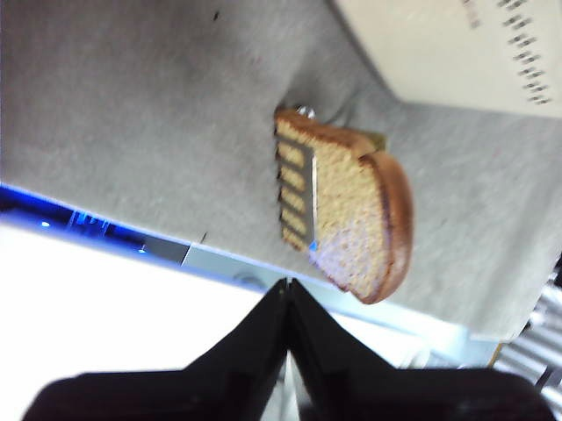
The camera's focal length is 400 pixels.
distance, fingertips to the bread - 12 cm
